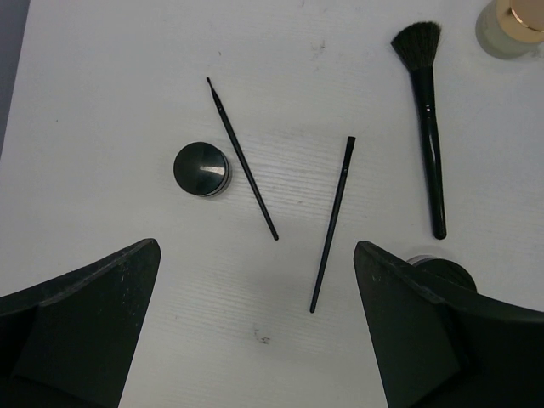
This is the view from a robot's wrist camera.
1. In this picture, the tan jar at (510, 25) is left of the gripper or right?
right
2. How far in front of the end effector tip, along its axis, is the tan jar at (510, 25)? In inches, please. Roughly is fine.
8 in
3. If the hand keeps moving straight where it points, how far until the fingertips are level with the black pencil at (332, 225)? In inches, please. Roughly is fine.
4 in
4. Estimate how much forward motion is left before the fingertips come level with the powder brush at (427, 127). In inches, please. Roughly is fine.
6 in
5. Say how far the tool tip is from the thin black brush at (242, 160). In inches, please. Roughly is fine.
7 in
6. how much further does the gripper need to advance to be level with the black pot at (201, 168)
In inches, please. Roughly is fine.
5 in
